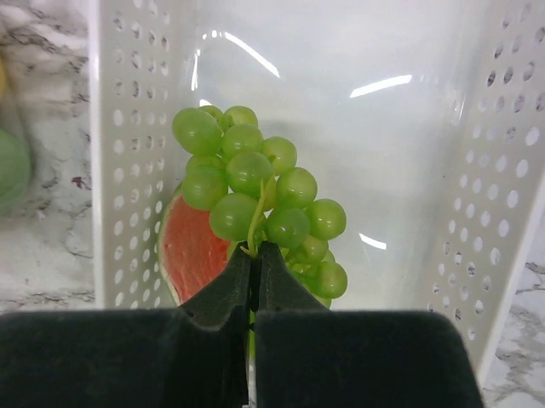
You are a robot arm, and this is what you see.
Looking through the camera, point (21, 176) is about 23.3 centimetres away.
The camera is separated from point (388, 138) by 22.2 centimetres.
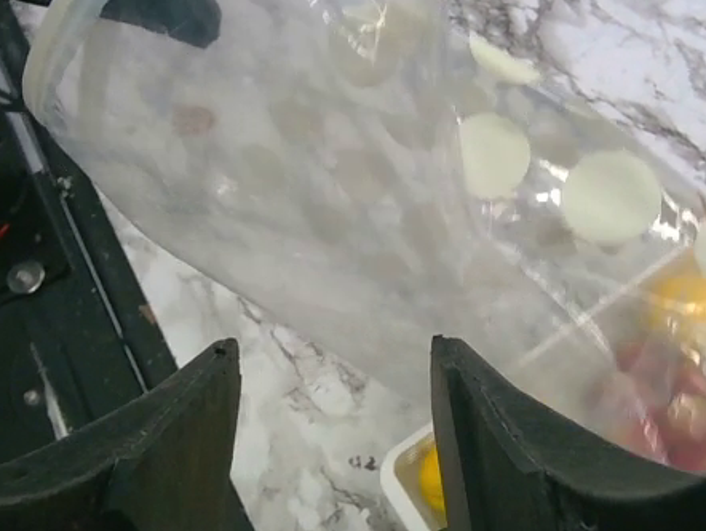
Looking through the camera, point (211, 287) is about 51.3 centimetres away.
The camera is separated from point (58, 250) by 53.1 centimetres.
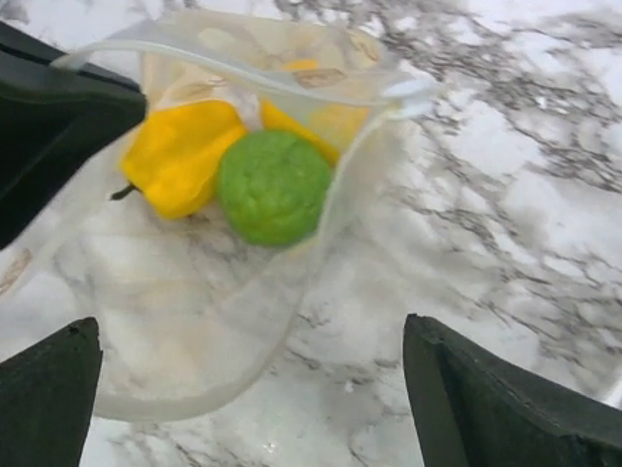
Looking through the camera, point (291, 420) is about 36.1 centimetres away.
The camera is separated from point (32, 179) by 17.8 centimetres.
